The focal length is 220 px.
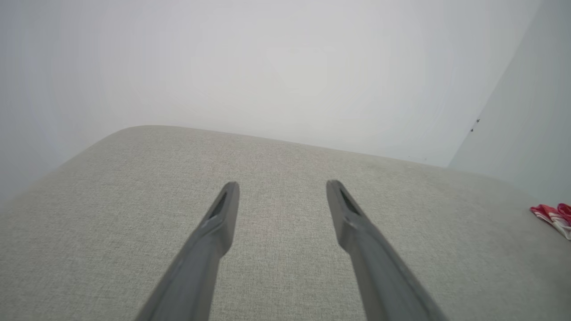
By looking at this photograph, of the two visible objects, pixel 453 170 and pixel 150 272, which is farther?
pixel 453 170

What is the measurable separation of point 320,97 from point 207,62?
1.125 ft

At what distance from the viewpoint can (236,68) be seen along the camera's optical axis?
631mm

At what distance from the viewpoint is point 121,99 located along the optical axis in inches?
25.60

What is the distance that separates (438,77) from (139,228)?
0.837 m

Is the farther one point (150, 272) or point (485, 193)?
point (485, 193)

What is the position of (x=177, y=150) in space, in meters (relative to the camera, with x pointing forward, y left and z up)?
(0.417, 0.203, 0.002)

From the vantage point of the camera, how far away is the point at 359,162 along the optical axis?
0.489 metres

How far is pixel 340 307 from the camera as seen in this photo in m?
0.216

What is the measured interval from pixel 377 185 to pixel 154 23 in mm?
664

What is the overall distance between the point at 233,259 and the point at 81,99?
73.7 centimetres

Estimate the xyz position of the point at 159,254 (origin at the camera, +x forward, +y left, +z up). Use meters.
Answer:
(0.228, 0.131, -0.108)

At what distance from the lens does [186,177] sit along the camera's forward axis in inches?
13.59

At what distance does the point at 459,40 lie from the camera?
0.630 metres

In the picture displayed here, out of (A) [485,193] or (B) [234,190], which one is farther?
(A) [485,193]

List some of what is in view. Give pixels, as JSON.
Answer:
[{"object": "garment", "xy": [553, 216]}]

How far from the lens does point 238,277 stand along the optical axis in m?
0.221

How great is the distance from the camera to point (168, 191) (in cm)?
31.2
